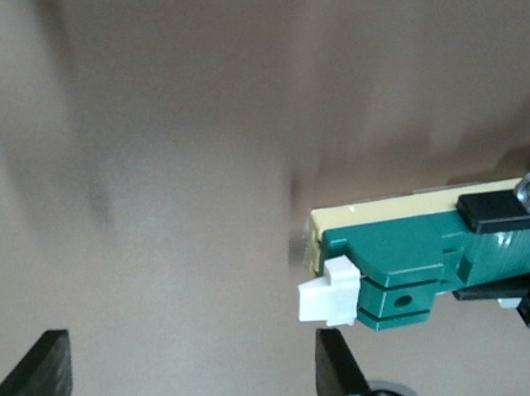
Across and up/down, how far is the white lever near (331, 295) from where the TCP is pointing? Roughly 59 mm right and 1 mm up.
Estimate how much forward motion is left before the fingertips come level with the white lever near (331, 295). 49 mm forward.
